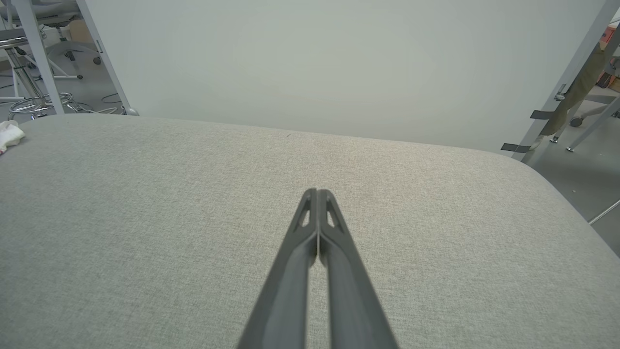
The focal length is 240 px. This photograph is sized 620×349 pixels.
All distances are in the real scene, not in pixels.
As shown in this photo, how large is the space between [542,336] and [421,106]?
0.50 metres

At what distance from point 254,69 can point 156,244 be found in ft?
1.68

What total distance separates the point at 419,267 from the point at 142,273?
0.869ft

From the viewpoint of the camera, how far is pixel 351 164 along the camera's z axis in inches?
14.45

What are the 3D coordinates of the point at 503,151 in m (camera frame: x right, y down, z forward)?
(0.506, -0.057, 0.610)

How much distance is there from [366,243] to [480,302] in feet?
0.36

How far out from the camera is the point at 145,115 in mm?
803

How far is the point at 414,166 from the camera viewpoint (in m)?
0.38

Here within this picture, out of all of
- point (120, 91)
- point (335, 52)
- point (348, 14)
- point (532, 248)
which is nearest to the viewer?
point (532, 248)

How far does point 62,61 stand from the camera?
207.5cm

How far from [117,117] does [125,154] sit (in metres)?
0.21

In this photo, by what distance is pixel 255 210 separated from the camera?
28.0 cm

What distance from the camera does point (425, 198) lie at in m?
0.31

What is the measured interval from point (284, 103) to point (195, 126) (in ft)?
0.89

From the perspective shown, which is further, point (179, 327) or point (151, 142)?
point (151, 142)

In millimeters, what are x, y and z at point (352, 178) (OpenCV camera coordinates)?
(61, 8, 338)

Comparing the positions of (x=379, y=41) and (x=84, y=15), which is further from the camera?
(x=84, y=15)

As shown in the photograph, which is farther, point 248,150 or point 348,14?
point 348,14

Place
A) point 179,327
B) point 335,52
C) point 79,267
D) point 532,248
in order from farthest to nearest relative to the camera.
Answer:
point 335,52, point 532,248, point 79,267, point 179,327

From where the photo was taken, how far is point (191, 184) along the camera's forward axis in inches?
12.20

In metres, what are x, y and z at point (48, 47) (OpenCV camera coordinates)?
(-2.353, -1.134, 1.987)

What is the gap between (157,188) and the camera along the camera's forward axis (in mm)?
302

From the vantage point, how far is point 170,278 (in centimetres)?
21.5
